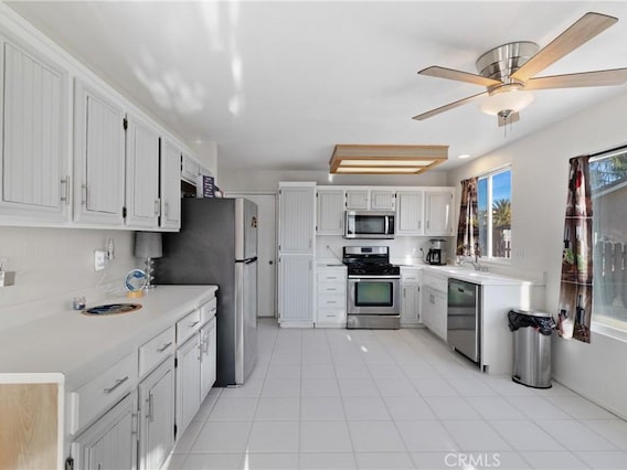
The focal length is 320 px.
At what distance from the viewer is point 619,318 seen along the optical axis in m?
2.55

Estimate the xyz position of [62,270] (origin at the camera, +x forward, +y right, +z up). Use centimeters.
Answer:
(181, -147, -21)

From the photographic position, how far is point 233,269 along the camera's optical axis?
110 inches

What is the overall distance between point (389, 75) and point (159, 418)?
249 centimetres

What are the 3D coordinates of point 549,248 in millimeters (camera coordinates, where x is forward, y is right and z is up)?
(3135, 2298, -135)

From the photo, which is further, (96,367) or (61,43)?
(61,43)

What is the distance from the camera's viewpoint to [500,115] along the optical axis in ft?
6.84

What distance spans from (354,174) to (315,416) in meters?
3.82

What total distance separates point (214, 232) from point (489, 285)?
8.94ft

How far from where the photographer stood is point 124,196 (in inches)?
74.9

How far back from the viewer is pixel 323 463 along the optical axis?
1.90 m

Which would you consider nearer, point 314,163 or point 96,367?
point 96,367

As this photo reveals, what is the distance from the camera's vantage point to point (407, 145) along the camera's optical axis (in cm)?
386

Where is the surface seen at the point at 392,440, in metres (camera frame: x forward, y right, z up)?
(2.12, 0.53, -1.38)

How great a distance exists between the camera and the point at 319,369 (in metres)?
3.27

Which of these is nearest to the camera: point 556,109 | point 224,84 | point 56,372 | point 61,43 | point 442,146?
point 56,372

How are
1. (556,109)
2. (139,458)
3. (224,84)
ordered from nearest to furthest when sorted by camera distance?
(139,458) < (224,84) < (556,109)

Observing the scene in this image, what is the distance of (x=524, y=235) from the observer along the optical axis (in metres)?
3.46

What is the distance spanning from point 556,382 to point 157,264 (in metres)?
3.87

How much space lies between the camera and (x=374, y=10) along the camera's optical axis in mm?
1529

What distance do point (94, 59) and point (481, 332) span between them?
393 cm

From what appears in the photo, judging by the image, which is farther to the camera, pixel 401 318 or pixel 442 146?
pixel 401 318

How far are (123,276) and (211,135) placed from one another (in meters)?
1.76
